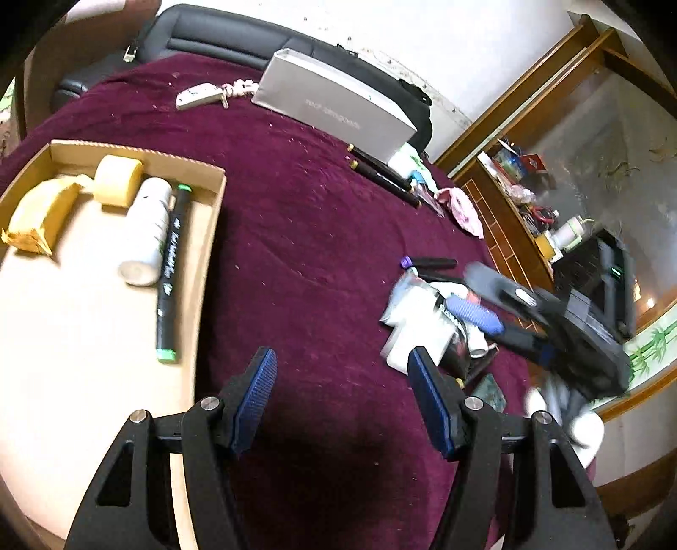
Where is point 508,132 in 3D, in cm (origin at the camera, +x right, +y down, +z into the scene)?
(95.4, -87.2, 104.3)

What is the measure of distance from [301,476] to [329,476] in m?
0.022

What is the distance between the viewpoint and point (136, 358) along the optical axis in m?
0.118

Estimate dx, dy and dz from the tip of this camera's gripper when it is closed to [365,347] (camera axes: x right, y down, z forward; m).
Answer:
(0.023, 0.019, 0.095)

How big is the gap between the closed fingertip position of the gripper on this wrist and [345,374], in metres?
0.079

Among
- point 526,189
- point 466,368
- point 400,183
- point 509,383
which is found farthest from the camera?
point 526,189

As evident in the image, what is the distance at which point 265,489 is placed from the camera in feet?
0.402

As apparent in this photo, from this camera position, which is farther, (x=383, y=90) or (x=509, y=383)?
(x=383, y=90)

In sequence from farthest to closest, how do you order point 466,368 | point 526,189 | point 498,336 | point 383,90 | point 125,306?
point 383,90 → point 526,189 → point 466,368 → point 498,336 → point 125,306

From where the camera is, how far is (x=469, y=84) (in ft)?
3.894

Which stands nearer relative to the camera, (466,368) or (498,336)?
(498,336)

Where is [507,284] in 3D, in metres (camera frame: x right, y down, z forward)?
(0.101, -0.001, 0.134)

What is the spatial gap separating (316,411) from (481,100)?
205.5 cm

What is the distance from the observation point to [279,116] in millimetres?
356

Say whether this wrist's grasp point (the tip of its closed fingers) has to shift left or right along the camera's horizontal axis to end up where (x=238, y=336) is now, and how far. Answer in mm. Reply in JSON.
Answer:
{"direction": "left", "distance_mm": 70}

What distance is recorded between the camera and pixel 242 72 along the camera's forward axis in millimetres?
385

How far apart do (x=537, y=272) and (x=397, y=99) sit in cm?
118.1

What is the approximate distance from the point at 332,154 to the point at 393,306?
27.1 cm

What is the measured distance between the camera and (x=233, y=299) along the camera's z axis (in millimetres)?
181

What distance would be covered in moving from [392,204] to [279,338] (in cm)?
29.9

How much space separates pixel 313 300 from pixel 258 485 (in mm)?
153

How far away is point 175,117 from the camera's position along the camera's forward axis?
23.5cm

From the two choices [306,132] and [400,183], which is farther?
[400,183]

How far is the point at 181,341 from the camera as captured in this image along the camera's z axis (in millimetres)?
136

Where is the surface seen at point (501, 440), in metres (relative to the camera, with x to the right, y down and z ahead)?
(0.046, 0.043, 0.054)

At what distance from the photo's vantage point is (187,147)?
22.6 centimetres

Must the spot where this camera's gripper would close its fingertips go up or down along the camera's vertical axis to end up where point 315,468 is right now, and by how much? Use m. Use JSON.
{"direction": "down", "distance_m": 0.090}
